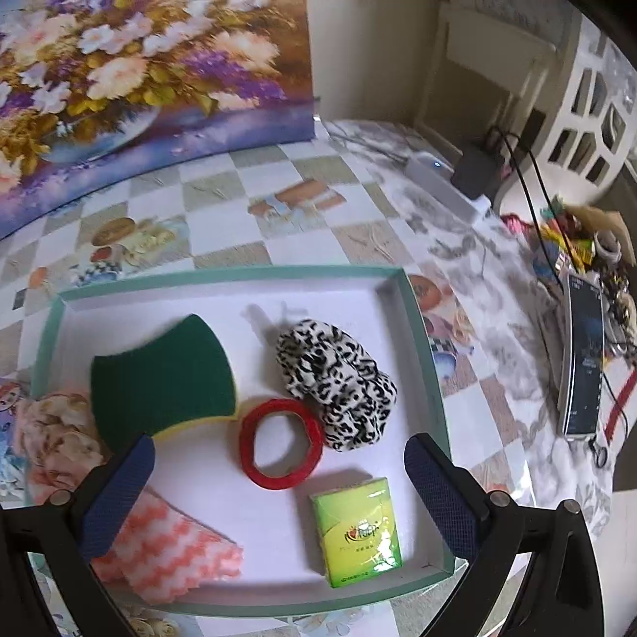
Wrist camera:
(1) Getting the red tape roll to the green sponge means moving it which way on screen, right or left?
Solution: left
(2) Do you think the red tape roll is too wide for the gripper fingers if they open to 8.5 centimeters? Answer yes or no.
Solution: no
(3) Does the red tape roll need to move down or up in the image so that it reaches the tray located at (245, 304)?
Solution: up
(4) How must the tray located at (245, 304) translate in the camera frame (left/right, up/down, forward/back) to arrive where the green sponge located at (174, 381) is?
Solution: 3.8 centimeters left; 5.4 centimeters down; 5.6 centimeters back
